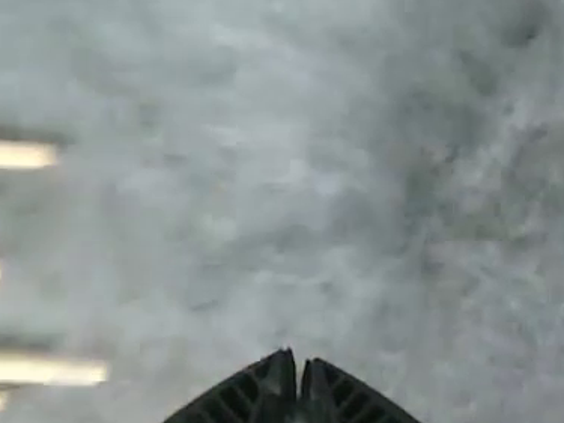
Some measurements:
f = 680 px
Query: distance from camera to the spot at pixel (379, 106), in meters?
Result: 0.143
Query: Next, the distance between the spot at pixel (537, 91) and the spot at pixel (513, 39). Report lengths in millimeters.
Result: 11
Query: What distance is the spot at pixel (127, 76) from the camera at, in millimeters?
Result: 147
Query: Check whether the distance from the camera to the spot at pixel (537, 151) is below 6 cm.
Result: No.
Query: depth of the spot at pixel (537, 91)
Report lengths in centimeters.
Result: 13.7
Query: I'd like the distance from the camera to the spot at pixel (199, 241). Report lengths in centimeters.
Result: 15.6
